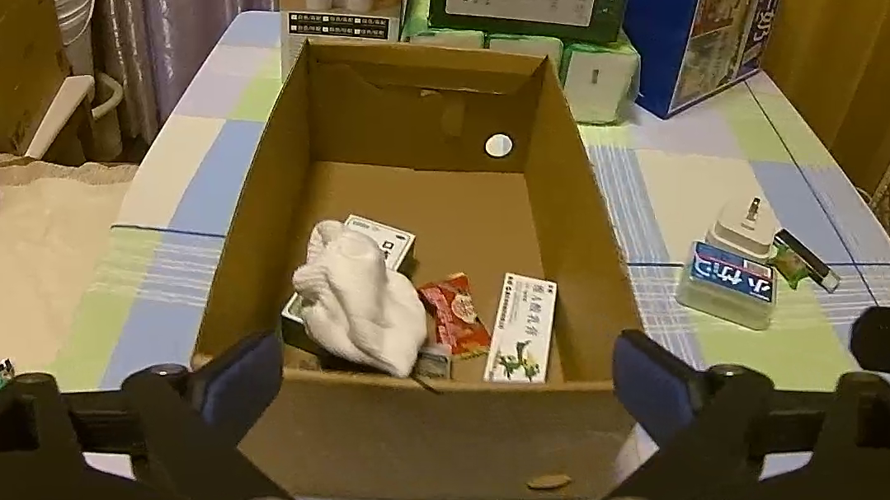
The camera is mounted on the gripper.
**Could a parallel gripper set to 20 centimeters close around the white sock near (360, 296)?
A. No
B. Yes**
B

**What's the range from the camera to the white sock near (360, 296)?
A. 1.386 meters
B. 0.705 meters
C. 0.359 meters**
C

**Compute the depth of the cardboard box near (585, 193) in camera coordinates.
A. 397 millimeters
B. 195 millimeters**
A

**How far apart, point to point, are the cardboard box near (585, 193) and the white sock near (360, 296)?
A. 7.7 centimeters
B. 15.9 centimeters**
B

